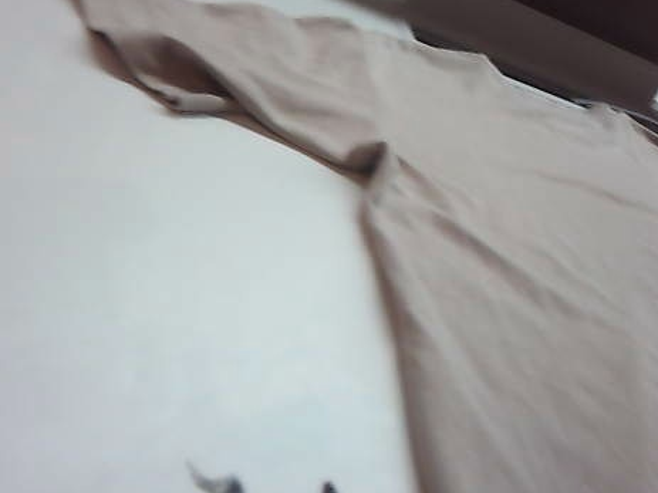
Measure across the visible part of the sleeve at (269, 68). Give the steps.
True span ≈ 21.7 cm
Opposite edges: (80, 2), (377, 106)
Apparent span = √((377 - 80)² + (106 - 2)²) = 315 px
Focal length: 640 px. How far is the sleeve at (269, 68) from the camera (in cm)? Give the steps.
Depth = focal length × true span / apparent span = 640 × 21.7 / 315 = 44.1 cm
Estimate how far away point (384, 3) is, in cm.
70.4
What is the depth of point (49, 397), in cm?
22.0
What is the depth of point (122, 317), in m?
0.256
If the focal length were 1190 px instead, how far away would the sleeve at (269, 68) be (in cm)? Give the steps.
Depth = focal length × true span / apparent span = 1190 × 21.7 / 315 = 82.0 cm
